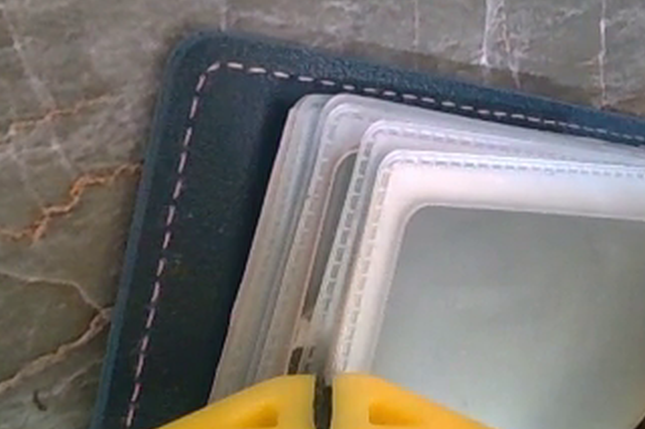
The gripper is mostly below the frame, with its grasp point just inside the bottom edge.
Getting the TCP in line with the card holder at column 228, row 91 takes 1.0 cm left and 3.8 cm up.
